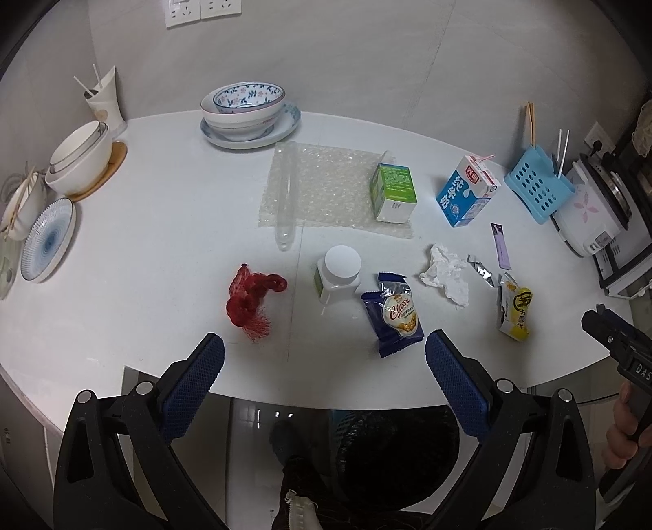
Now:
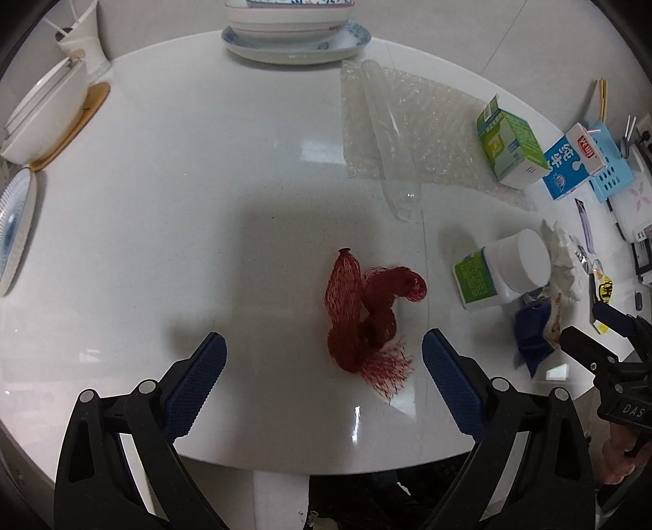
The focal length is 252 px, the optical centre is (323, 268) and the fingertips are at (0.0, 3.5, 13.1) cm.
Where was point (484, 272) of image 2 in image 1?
[319, 275]
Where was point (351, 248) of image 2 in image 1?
[248, 264]
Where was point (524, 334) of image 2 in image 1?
[379, 325]
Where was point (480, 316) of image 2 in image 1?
[335, 308]
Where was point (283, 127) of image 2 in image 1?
[229, 196]
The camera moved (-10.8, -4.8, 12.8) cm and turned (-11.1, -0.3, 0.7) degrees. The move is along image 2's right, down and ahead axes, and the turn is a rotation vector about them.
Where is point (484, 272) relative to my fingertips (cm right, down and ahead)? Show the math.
Match in image 1: (319, 275)
Lens distortion: too large to triangulate
Estimated depth ~ 13.9 cm
Right of the camera ~ 10.4 cm
Down from the camera ~ 0.3 cm
From the fingertips = (right, down, depth) - fingertips = (10.4, 0.3, 13.9) - (0.0, 3.5, 13.1) = (10.4, -3.2, 0.8) cm
If I closed now, would that point be between the fingertips? no
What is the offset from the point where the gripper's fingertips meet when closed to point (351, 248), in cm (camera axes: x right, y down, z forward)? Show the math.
Match in image 1: (248, 264)
Lens distortion: small
Corrected for the turn = (248, 264) rotated by (11.1, 0.3, -0.7) degrees = (247, 215)
Disparity in x = 247 - 351 = -104 px
Pixels from centre = 247 - 323 = -76 px
Depth = (focal length * move right - pixels from centre * move ahead) / disparity = (252 * (-10.8) - (-76) * 12.8) / (-104) = (-2721.6 - (-972.8)) / (-104) = -1748.8 / (-104) = 16.8 cm
Right of the camera = (x - centre x) * depth / focal length = (351 - 323) * 16.8 / 252 = 1.9 cm
Down from the camera = (y - centre y) * depth / focal length = (248 - 268) * 16.8 / 252 = -1.3 cm
From the fingertips = (right, down, depth) - fingertips = (1.9, -1.3, 16.8) - (0.0, 3.5, 13.1) = (1.9, -4.8, 3.7) cm
If I closed now, would that point be between the fingertips? no
